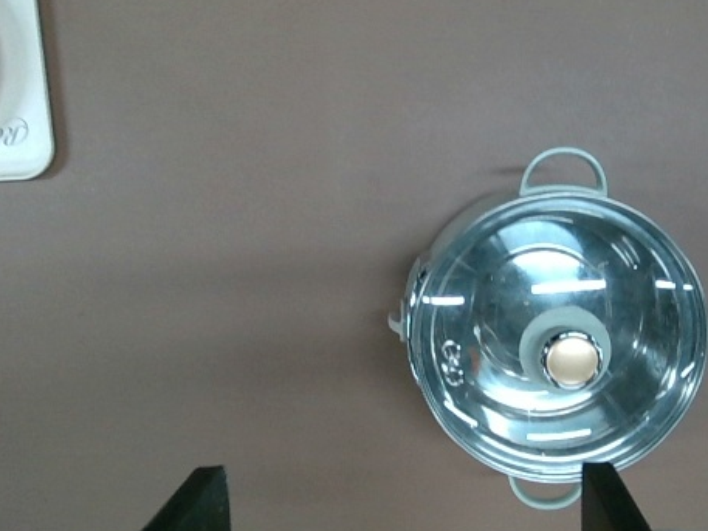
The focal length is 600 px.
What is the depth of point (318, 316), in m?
0.614
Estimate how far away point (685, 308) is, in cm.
49.6
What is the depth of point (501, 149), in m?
0.592
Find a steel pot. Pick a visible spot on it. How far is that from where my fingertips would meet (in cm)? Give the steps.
Where the fingertips would meet: at (406, 474), depth ≈ 16.4 cm
Steel pot: at (550, 322), depth ≈ 45.8 cm
Forward = object depth - fingertip depth = 45.8 - 16.4 = 29.4 cm
Right of the fingertips ≈ 9.1 cm
Down from the fingertips ≈ -0.9 cm
Straight-line distance = √(forward² + right² + down²) = √(29.4² + 9.1² + (-0.9)²) = 30.8 cm
